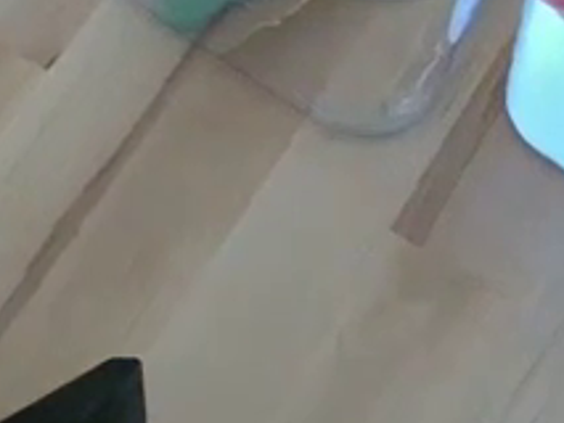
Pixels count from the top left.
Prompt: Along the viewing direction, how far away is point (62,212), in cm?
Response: 28.4 cm.

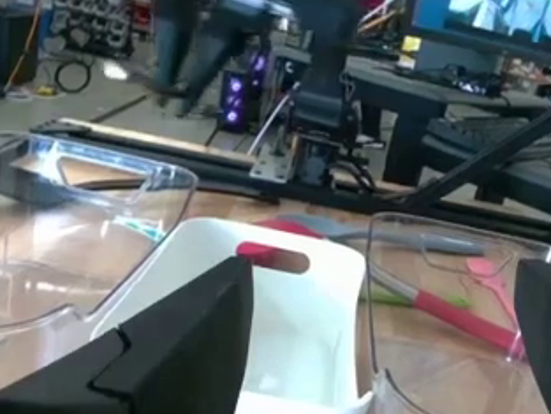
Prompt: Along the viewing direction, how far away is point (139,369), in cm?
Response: 6.6 cm.

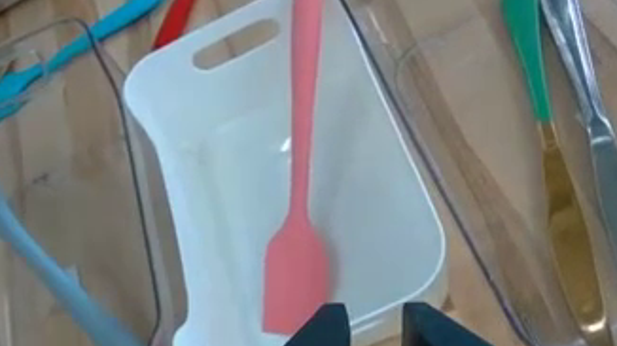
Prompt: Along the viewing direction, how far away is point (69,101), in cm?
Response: 49.8 cm.

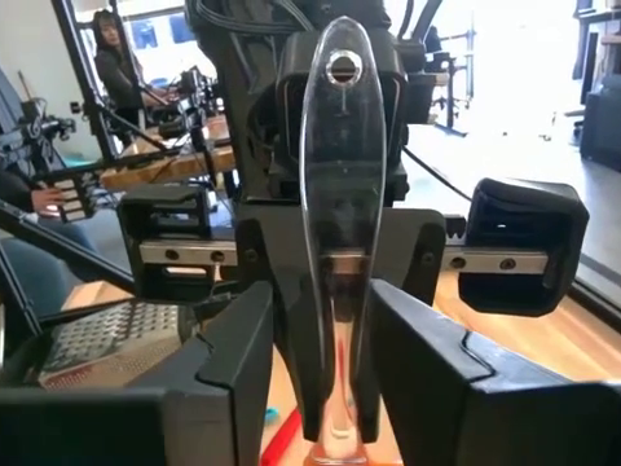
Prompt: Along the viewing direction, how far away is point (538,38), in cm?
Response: 388.5 cm.

